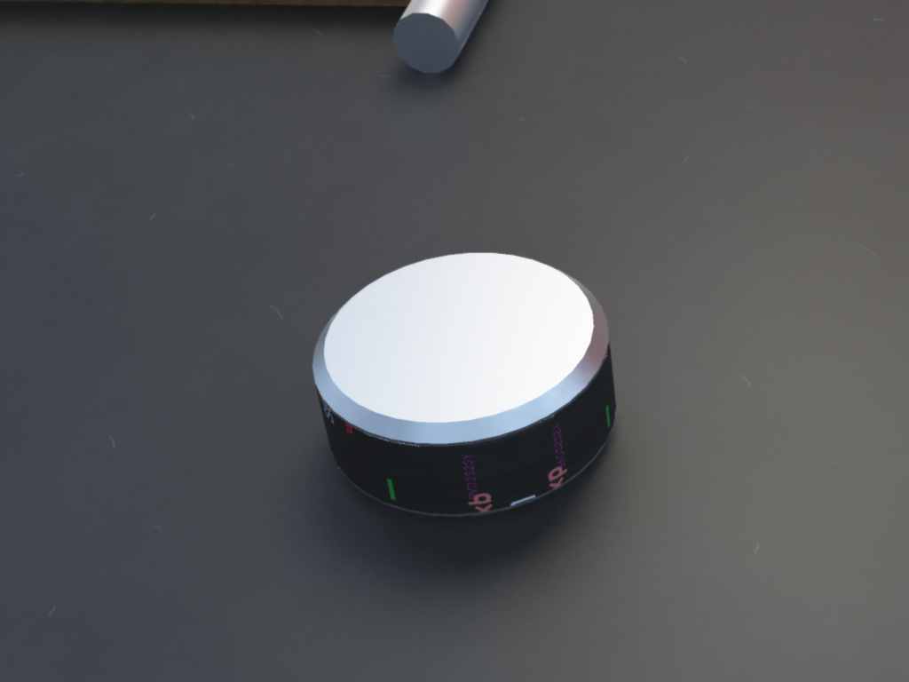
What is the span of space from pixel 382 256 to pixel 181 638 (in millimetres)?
173

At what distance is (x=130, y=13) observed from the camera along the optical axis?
2.498 ft

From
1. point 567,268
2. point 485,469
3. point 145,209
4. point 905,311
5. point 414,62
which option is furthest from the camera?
point 414,62

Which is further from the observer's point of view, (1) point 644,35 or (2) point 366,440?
(1) point 644,35

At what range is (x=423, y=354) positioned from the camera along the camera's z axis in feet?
1.603

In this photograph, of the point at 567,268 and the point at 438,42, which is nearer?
the point at 567,268

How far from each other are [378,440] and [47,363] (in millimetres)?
149

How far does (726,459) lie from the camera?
490 mm

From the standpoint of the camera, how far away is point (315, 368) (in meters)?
0.495

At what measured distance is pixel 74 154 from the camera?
2.207 feet

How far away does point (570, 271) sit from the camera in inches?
22.43

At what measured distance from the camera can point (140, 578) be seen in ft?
1.588

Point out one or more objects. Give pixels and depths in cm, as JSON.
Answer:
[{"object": "can", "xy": [466, 384], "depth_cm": 47.6}]

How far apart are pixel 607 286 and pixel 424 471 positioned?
118 millimetres

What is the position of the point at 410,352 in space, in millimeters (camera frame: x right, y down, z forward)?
(-12, 3, 490)

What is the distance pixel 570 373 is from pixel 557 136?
0.182m

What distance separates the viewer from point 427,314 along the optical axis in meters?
0.503

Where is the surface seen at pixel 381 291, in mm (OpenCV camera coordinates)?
(-22, -15, 515)
